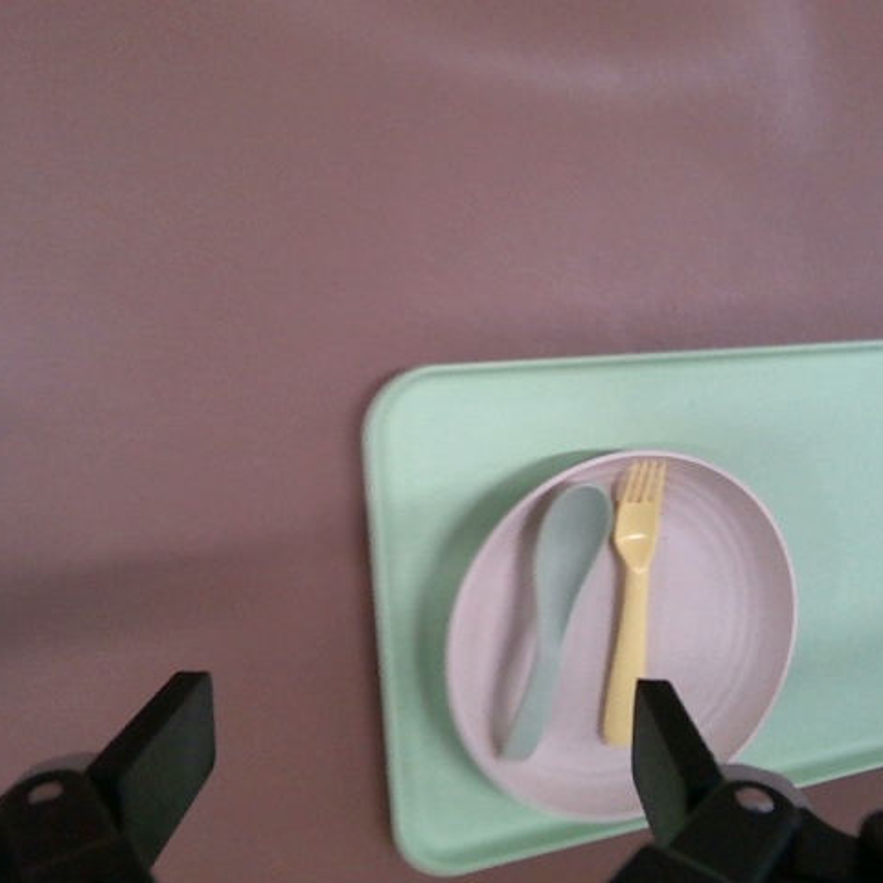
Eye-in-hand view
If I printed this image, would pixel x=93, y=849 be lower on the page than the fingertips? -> Yes.
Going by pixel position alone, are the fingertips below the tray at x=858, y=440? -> Yes.
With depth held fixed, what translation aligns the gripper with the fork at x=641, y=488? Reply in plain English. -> Slide 9.5 cm to the right and 2.6 cm up.
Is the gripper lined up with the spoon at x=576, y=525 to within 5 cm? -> no
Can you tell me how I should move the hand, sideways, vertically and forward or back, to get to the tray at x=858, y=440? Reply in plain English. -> 23.4 cm to the right, 4.6 cm up and 24.9 cm forward in the gripper frame.
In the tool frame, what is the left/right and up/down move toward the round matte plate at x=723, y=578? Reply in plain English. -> To line the gripper up with the round matte plate at x=723, y=578 in its own frame, it should move 14.7 cm to the right and 2.6 cm down.
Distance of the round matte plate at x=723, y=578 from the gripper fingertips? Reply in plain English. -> Estimated at 26.3 cm.
